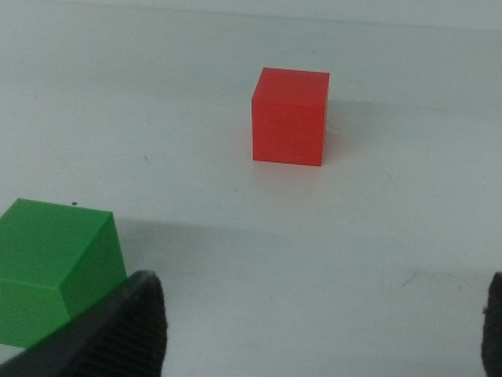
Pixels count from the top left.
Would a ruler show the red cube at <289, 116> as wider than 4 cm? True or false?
true
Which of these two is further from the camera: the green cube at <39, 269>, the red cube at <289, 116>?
the red cube
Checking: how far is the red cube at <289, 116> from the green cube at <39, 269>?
roughly 18.3 cm
